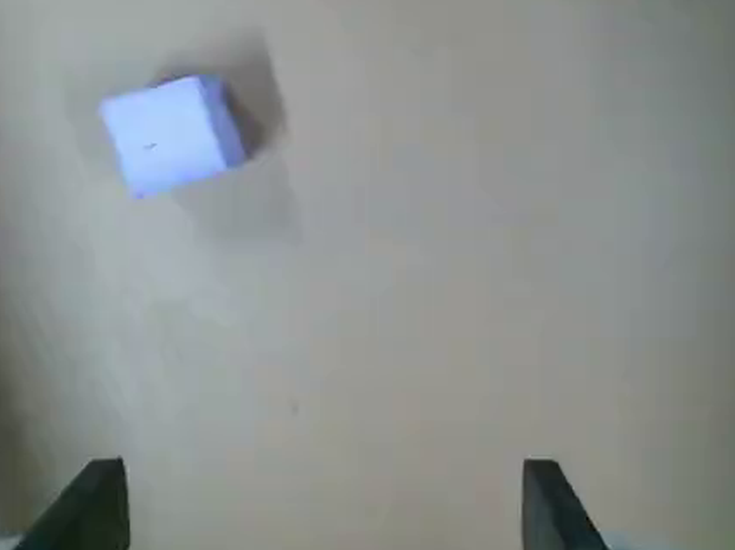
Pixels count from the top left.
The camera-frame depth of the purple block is 380 mm.
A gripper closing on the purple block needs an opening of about 72 mm.
